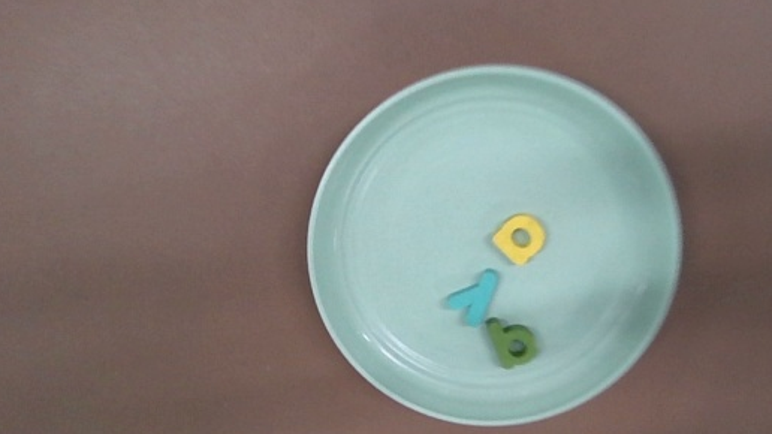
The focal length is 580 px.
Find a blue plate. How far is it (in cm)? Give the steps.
Position in the image: (475, 147)
Opposite edges: (308, 245), (679, 245)
Span in pixels = 679 - 308 = 371 px
True span ≈ 19.8 cm
Depth = focal length × true span / span in pixels = 580 × 19.8 / 371 = 31.0 cm
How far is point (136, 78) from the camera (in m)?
0.311
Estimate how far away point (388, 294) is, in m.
0.337
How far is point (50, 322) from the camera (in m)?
0.358
